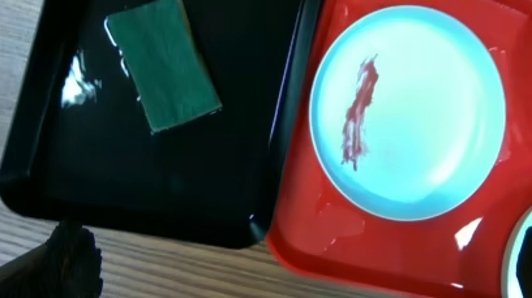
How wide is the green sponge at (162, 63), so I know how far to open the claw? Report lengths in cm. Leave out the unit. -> 5.0
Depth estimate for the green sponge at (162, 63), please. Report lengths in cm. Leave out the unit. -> 30.9
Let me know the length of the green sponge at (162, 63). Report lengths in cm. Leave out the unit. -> 9.0
